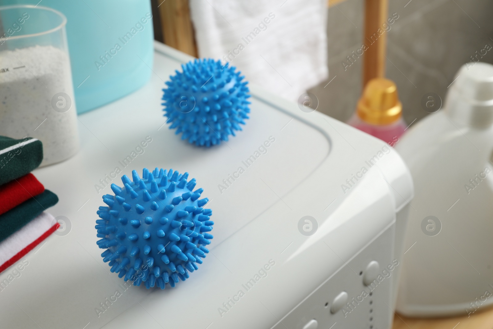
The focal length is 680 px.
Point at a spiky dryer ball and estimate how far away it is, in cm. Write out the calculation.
Position in the image: (155, 228)
Edges: (134, 285), (178, 172)
Size in the image = √((178 - 134)² + (285 - 172)²) = 121 px
Actual size ≈ 7.0 cm
Distance = focal length × actual size / size in the image = 680 × 7.0 / 121 = 39.3 cm
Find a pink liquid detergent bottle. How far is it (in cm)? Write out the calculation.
Position in the image: (380, 111)
Edges: (374, 78), (389, 144)
Size in the image = √((389 - 374)² + (144 - 78)²) = 68 px
Actual size ≈ 7.5 cm
Distance = focal length × actual size / size in the image = 680 × 7.5 / 68 = 75.0 cm
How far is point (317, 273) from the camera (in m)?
0.42
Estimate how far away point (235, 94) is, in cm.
47.4
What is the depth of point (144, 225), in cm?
39.6
